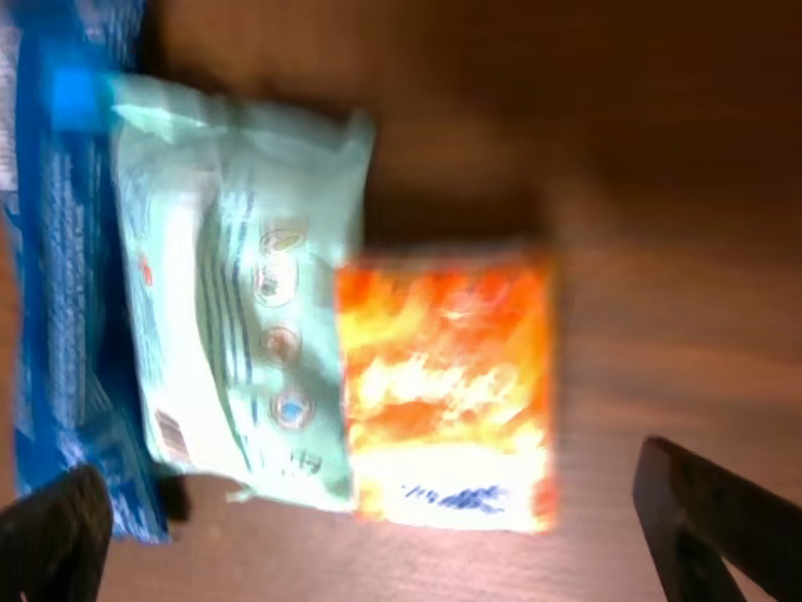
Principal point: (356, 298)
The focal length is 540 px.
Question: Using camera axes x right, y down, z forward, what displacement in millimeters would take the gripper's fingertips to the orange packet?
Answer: (22, -30, 38)

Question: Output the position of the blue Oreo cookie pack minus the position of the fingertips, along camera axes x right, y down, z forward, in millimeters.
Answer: (-82, -104, 49)

